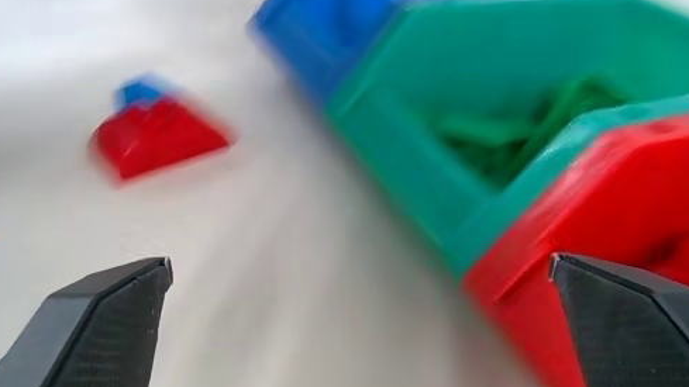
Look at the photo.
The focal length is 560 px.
Query: What's the camera's distance to the red brick? (in centimetres)
Result: 27 centimetres
Query: Width of the red brick please. (in centimetres)
Result: 3 centimetres
Query: Please, the length of the red brick? (in centimetres)
Result: 6 centimetres
